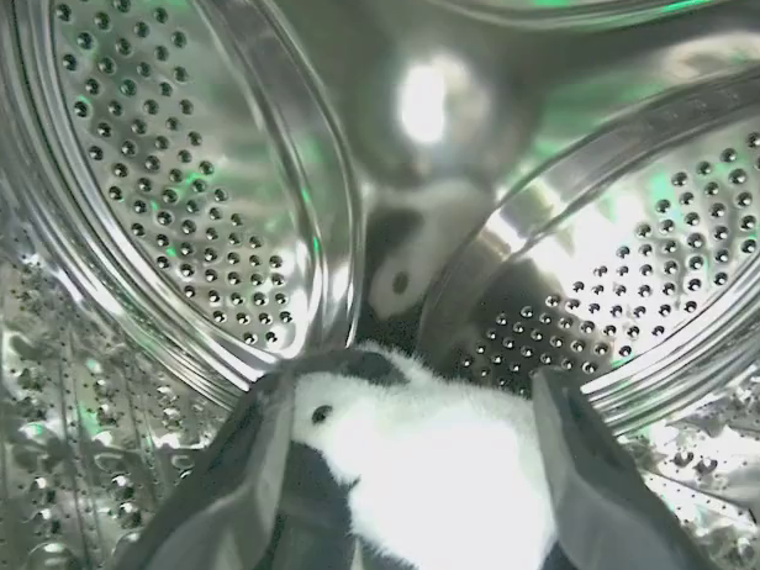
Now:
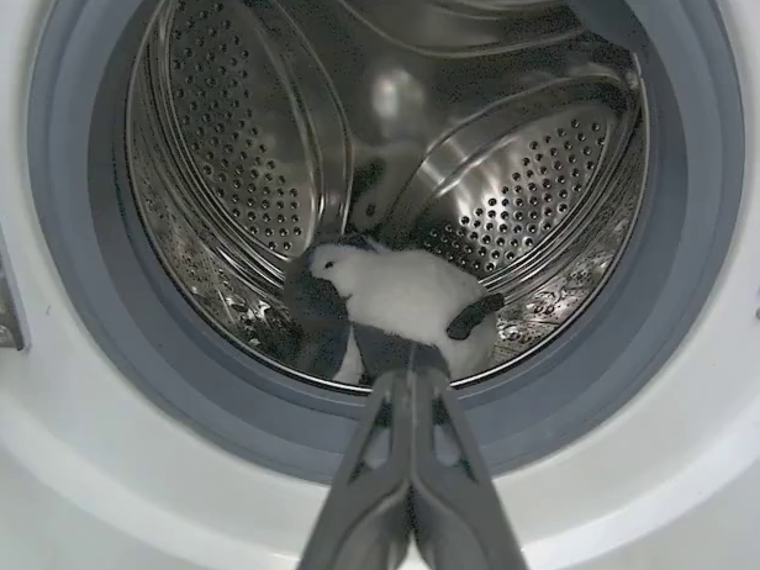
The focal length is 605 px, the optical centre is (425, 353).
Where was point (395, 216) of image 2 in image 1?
[440, 298]
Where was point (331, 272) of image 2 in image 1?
[323, 431]
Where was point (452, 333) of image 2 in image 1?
out of view
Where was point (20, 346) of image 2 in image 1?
out of view
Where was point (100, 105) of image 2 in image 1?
out of view
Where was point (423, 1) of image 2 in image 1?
out of view
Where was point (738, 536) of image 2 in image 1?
out of view
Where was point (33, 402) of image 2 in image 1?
out of view
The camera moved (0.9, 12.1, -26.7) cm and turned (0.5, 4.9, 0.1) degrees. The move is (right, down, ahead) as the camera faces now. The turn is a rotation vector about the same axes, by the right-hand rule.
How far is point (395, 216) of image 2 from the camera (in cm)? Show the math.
In image 1: (440, 298)
Lens distortion: small
Corrected for the turn = (440, 298) rotated by (-0.5, -4.9, -0.1) degrees = (388, 303)
Shift in y = 303 - 216 = 87 px
Pixels from centre = 303 - 353 = -50 px
Depth = (focal length * move down - pixels from centre * move ahead) / shift = (605 * 12.1 - (-50) * (-26.7)) / 87 = (7320.5 - 1335) / 87 = 5985.5 / 87 = 68.8 cm
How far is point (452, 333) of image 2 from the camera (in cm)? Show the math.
In image 1: out of view, so can't triangulate
Depth by eye: about 54.6 cm
